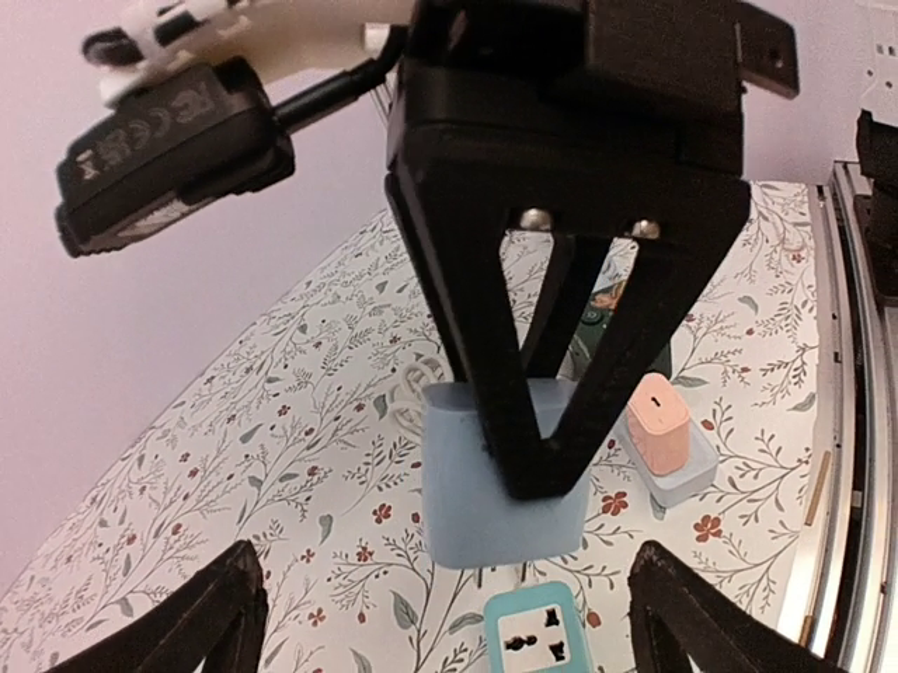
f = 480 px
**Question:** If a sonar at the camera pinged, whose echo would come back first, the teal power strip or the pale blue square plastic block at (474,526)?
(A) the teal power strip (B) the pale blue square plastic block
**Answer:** B

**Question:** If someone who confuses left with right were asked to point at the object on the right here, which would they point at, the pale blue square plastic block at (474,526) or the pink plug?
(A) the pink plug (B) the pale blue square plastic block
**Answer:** B

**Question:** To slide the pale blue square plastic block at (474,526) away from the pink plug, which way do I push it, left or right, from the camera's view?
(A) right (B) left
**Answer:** B

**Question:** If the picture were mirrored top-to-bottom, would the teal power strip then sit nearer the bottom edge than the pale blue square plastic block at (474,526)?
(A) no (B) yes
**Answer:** A

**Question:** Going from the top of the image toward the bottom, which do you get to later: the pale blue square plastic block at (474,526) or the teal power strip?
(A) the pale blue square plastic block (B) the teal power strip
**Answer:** B

